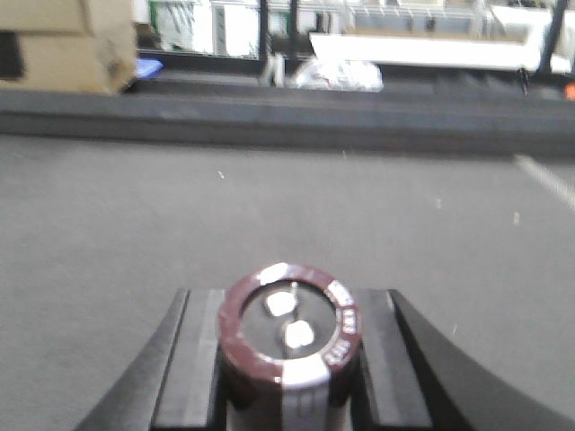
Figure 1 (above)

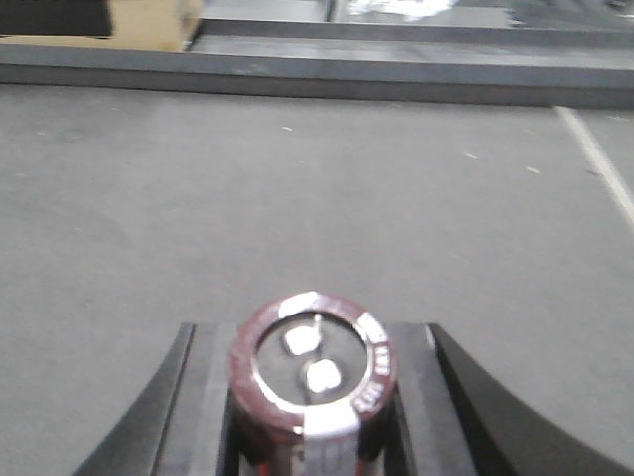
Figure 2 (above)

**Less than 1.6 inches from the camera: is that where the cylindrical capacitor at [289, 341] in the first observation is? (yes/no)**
No.

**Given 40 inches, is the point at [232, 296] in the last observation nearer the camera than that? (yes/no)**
Yes.

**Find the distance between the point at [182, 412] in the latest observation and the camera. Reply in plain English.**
The camera is 3.4 inches from the point at [182, 412] in the latest observation.

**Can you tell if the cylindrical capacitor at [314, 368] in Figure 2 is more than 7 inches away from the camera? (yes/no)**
No.

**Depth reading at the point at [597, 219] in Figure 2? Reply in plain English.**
Approximately 28.7 inches.

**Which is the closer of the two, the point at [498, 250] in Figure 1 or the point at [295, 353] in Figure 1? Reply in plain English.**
The point at [295, 353] in Figure 1.

